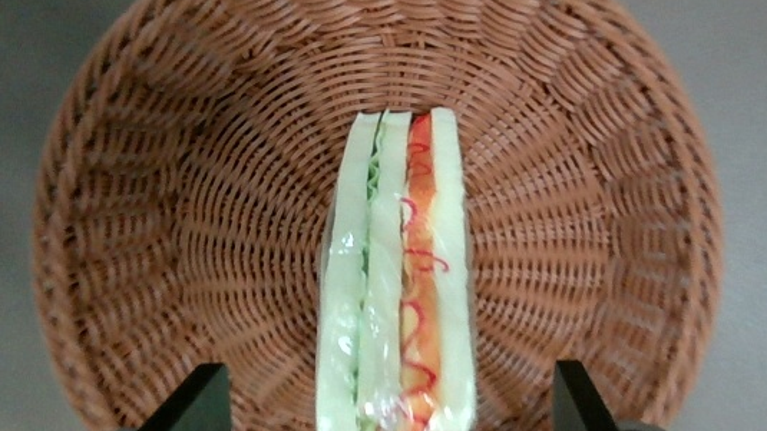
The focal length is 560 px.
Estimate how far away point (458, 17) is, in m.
0.259
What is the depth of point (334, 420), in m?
0.199
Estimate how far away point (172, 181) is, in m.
0.271
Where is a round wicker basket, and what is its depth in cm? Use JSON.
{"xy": [195, 143], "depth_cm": 27.2}
